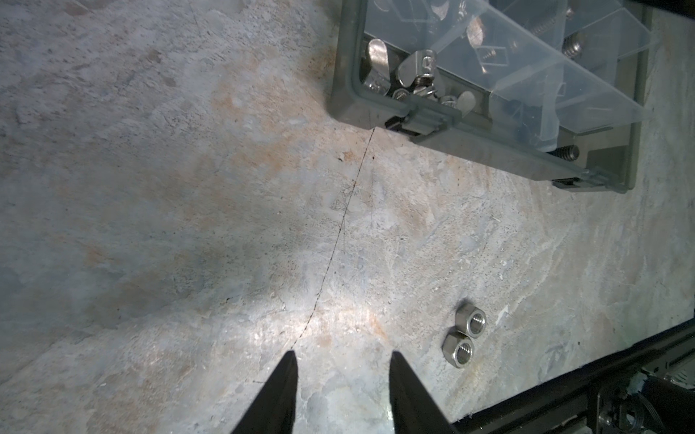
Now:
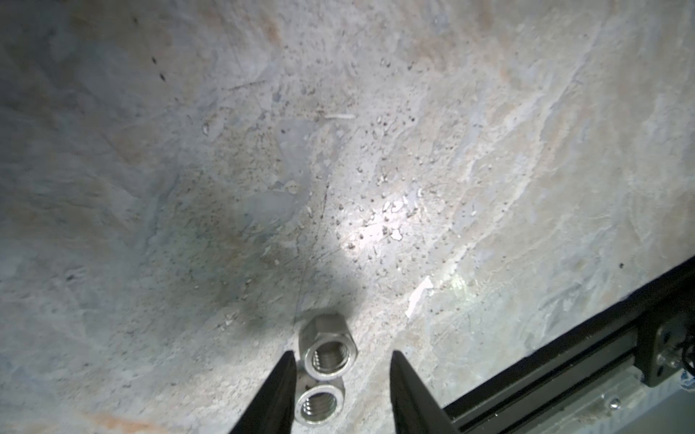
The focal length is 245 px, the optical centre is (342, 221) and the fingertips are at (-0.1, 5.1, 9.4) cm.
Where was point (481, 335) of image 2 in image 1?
[521, 355]
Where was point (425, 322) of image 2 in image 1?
[501, 332]
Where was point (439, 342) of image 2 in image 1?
[504, 350]
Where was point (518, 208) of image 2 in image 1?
[542, 287]
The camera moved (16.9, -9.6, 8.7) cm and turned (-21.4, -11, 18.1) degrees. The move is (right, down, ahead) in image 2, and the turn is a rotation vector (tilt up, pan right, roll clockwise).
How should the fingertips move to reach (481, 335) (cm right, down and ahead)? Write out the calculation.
Same point in image 1: (521, 355)
Lens distortion: small
Without the rotation = (521, 355) rotated by (21.4, 11, -18.1) degrees = (607, 195)
Disparity in y = 195 − 335 = -140 px
Pixels from centre = 195 − 221 = -26 px
Depth = (focal length × move down − pixels from centre × move ahead) / disparity = (245 × (-9.6) − (-26) × 8.7) / (-140) = (-2352 − (-226.2)) / (-140) = -2125.8 / (-140) = 15.2 cm
Right of the camera ≈ 8.7 cm
Down from the camera ≈ 6.5 cm
Offset = (right, down, depth) − fingertips = (8.7, 6.5, 15.2) − (-0.1, 5.1, 9.4) = (8.8, 1.4, 5.8) cm
Between the fingers? no
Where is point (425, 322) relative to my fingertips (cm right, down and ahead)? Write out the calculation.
Same point in image 1: (501, 332)
Lens distortion: small
Without the rotation = (501, 332) rotated by (21.4, 11, -18.1) degrees = (581, 178)
Disparity in x = 581 − 425 = 156 px
Pixels from centre = 581 − 342 = 239 px
Depth = (focal length × move right − pixels from centre × move ahead) / disparity = (245 × 16.9 − 239 × 8.7) / 156 = (4140.5 − 2079.3) / 156 = 2061.2 / 156 = 13.2 cm
Right of the camera ≈ 4.5 cm
Down from the camera ≈ 5.1 cm
Offset = (right, down, depth) − fingertips = (4.5, 5.1, 13.2) − (-0.1, 5.1, 9.4) = (4.6, 0.0, 3.8) cm
Between the fingers? no
